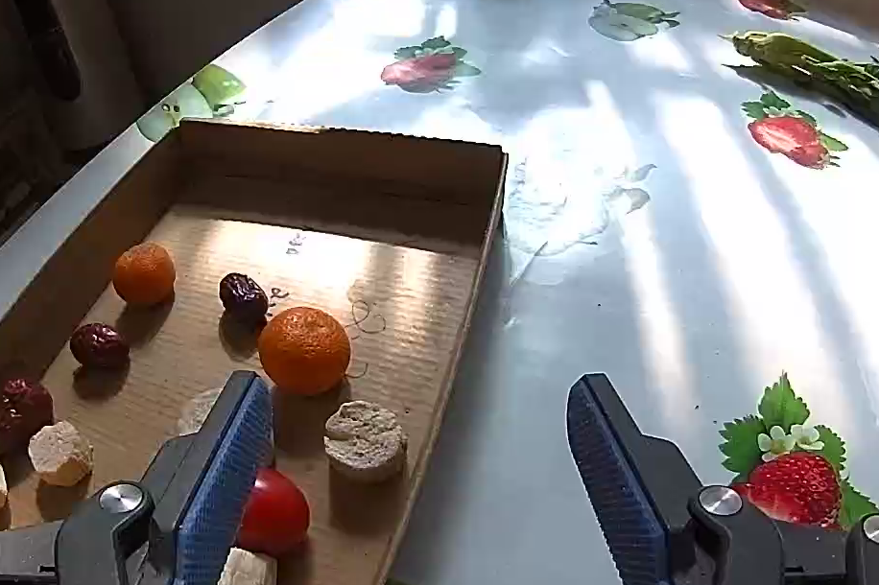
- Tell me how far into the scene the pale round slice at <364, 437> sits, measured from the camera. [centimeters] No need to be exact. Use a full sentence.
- The pale round slice at <364, 437> is at a depth of 19 cm.
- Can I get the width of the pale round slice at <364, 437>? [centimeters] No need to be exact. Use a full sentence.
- From the image, the width of the pale round slice at <364, 437> is estimated at 3 cm.
